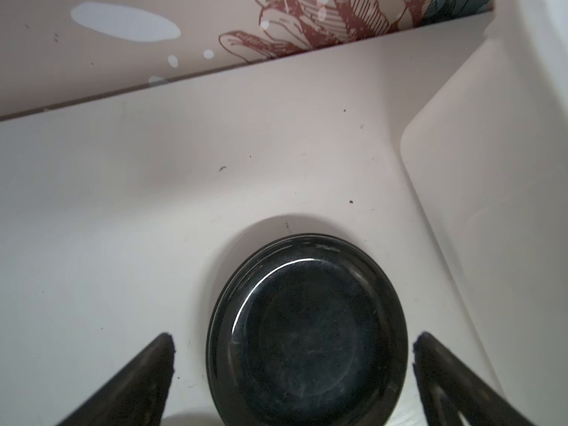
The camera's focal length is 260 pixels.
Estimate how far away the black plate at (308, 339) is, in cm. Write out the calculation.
Actual size ≈ 14.9 cm
Edge pixels: (208, 332), (406, 332)
Apparent size = 406 - 208 = 198 px
Distance from the camera = focal length * actual size / apparent size = 260 * 14.9 / 198 = 19.6 cm
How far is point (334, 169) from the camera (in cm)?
23.2
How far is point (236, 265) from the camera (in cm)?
20.9
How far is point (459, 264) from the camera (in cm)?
20.4
